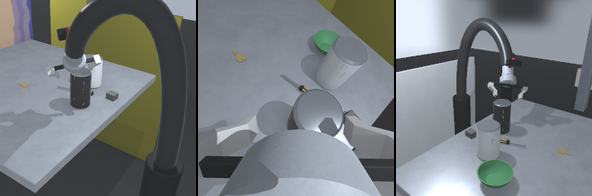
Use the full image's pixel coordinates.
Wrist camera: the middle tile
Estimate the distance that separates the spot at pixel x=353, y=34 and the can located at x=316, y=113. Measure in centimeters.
42.4 centimeters
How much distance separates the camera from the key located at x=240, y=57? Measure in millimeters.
280 millimeters
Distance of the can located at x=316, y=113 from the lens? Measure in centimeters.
12.6 centimeters
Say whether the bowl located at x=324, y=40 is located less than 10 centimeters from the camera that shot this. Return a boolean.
false
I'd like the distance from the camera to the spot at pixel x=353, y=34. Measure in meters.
0.397 meters
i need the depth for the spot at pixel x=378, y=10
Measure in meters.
0.442 meters
